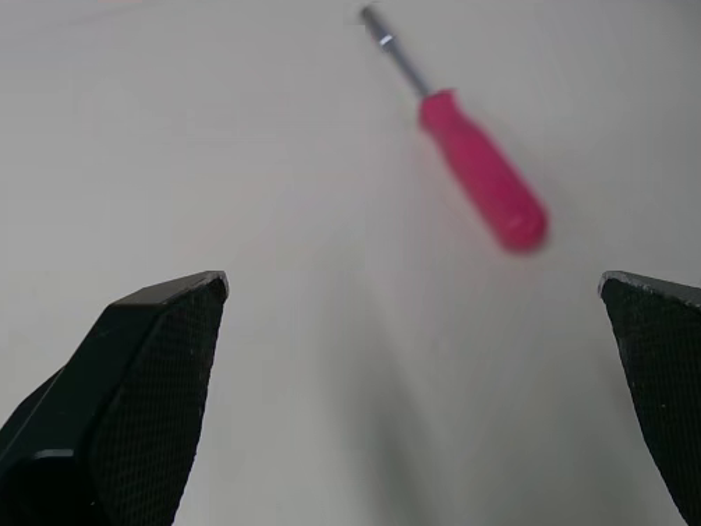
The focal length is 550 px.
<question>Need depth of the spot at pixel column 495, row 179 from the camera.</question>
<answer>0.218 metres.</answer>
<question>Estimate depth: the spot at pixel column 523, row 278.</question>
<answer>0.208 metres.</answer>
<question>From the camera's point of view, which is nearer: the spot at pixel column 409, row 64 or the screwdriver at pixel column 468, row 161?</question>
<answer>The screwdriver at pixel column 468, row 161.</answer>
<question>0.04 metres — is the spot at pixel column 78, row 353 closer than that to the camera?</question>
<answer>Nope.</answer>
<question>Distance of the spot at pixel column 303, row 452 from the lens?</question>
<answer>0.178 metres.</answer>
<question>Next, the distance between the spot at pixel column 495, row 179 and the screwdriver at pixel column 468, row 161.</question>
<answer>0.016 metres.</answer>
